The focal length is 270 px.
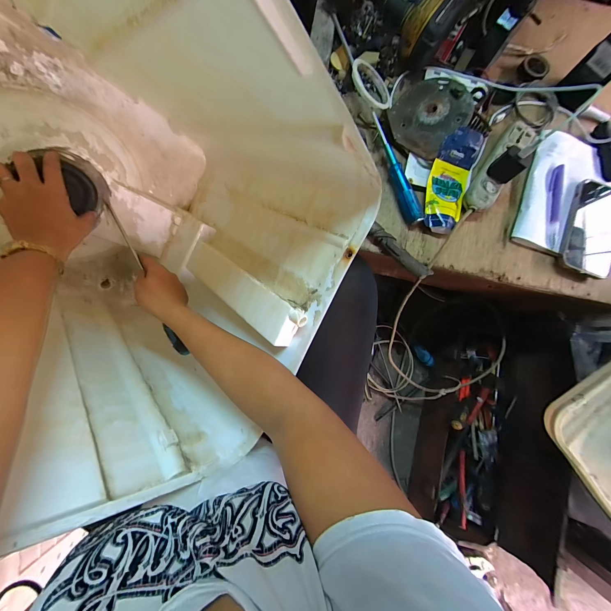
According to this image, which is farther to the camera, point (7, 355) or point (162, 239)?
point (162, 239)

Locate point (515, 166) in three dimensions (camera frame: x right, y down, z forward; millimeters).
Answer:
(319, -210, 405)

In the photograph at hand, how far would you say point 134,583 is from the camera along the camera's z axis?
17.6cm

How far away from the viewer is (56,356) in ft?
1.207

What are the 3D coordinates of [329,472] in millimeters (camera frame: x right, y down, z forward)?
(19, 136, 217)

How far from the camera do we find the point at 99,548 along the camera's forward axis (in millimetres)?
189

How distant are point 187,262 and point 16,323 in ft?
0.939

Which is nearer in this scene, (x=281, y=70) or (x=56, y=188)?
(x=281, y=70)

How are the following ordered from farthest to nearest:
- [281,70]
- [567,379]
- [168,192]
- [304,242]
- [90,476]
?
1. [168,192]
2. [567,379]
3. [304,242]
4. [90,476]
5. [281,70]

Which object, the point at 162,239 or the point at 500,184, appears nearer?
the point at 500,184

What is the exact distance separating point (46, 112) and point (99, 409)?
440 millimetres

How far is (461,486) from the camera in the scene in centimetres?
59.1

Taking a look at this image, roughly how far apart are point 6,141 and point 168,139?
23.5 centimetres

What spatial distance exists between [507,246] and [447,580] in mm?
463

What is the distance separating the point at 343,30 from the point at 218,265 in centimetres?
47.0

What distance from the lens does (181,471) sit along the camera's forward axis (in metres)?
0.307

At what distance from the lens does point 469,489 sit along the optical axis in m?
0.626

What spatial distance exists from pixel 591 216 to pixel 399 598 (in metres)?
1.296

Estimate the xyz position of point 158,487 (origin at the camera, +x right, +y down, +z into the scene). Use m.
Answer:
(-0.157, 0.194, 0.284)

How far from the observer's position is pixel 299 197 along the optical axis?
397mm

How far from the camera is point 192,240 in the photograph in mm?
513

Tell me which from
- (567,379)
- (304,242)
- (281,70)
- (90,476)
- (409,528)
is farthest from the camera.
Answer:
(567,379)

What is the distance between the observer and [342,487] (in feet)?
0.680
